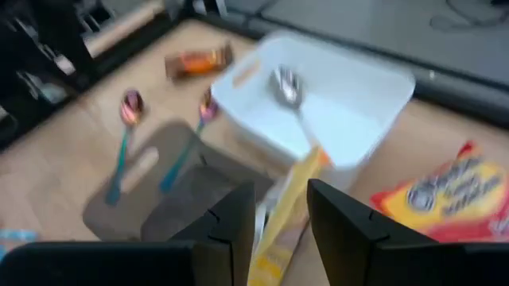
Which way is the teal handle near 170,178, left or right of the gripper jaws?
left

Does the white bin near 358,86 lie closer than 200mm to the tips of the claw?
no

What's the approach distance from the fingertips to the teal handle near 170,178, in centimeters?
approx. 20.7cm

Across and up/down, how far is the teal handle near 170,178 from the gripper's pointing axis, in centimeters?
12.4cm to the left and 10.6cm down

